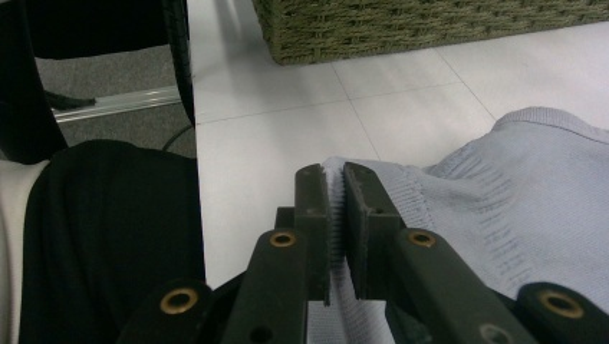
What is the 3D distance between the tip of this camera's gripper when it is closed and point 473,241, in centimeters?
5.6

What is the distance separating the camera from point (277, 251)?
67 mm

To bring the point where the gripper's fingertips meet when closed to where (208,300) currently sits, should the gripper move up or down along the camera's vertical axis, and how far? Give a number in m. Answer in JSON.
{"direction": "down", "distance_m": 0.017}

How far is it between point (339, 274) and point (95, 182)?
0.242 m

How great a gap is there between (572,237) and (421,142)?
0.315 ft

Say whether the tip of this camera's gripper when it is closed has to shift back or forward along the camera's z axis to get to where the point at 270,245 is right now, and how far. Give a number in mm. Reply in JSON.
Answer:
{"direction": "back", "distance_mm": 44}

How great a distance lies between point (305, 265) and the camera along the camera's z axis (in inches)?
2.46

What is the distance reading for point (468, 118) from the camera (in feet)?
0.705

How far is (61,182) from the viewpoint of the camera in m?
0.246

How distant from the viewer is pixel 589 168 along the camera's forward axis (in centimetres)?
13.4

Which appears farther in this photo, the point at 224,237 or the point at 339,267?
the point at 224,237

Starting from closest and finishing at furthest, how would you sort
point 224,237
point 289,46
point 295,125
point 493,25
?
point 224,237
point 295,125
point 289,46
point 493,25

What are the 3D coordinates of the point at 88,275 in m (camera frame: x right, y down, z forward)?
(-0.152, 0.074, 0.219)

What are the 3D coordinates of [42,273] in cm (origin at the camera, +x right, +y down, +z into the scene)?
(-17.5, 6.8, 20.7)

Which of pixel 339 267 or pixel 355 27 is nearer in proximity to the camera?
pixel 339 267

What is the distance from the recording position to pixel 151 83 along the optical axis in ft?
3.962

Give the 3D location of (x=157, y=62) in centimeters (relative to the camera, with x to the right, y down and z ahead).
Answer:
(-60.5, -45.1, 128.3)

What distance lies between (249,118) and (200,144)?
3.7cm

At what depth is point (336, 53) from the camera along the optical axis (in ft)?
0.793

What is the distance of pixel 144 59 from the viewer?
1296 millimetres

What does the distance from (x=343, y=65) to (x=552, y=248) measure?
18.2 centimetres

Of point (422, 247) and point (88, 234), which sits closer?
point (422, 247)

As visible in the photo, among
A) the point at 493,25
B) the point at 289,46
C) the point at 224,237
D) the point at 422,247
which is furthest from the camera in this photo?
the point at 493,25

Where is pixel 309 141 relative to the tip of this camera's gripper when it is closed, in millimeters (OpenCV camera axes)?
(-5, -26, 88)

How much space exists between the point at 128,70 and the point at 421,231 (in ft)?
4.761

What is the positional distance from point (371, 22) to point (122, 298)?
268mm

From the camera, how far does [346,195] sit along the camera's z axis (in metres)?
0.096
